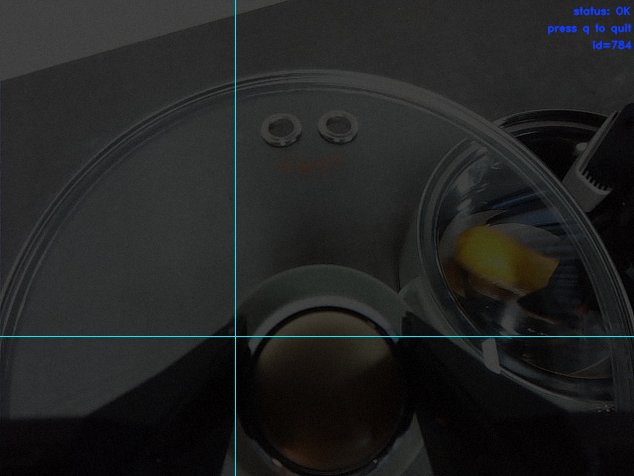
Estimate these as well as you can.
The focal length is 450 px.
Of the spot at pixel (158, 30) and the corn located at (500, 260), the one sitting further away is the spot at pixel (158, 30).
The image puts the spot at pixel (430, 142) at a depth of 54.5 centimeters.
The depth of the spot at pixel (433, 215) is 36.7 centimeters.
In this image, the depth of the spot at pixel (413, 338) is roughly 11.3 centimeters.
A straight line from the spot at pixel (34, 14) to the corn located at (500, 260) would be 62.3 centimeters long.
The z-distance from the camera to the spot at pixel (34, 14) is 56.4 centimeters.
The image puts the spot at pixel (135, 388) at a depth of 8.9 centimeters.
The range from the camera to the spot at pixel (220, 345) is 10.8 centimeters.
